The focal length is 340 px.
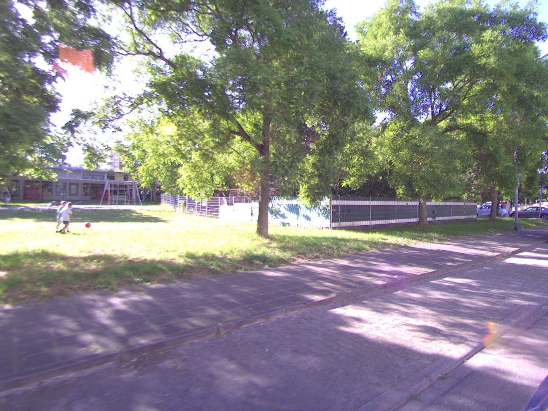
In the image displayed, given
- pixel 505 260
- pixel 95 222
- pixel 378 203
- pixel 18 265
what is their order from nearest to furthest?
pixel 18 265 → pixel 505 260 → pixel 378 203 → pixel 95 222

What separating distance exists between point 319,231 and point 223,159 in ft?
15.7

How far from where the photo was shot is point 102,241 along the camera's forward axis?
383 inches

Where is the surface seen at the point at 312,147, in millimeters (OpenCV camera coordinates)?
(1033, -1474, 8933)

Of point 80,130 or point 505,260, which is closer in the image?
point 505,260

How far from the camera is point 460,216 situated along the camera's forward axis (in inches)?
971

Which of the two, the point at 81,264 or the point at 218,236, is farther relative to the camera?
the point at 218,236

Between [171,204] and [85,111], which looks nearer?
[85,111]

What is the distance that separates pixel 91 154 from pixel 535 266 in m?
12.3

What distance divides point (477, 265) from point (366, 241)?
3.02 m

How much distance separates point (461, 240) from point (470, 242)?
0.63 m

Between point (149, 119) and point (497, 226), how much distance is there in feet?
57.0

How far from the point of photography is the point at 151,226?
17217mm

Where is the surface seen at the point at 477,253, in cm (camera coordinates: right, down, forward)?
(566, 128, 920)

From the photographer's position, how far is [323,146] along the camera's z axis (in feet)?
26.8

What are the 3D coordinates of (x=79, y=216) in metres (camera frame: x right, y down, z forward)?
(-13.22, 0.71, 23.93)

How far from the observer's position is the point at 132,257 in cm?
756

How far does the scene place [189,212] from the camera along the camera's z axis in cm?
3196

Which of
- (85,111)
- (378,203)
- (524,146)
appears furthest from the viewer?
(378,203)

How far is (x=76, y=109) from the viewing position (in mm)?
9718

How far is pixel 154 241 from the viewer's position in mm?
9869

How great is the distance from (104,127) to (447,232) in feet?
42.3

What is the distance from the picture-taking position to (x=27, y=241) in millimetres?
10721
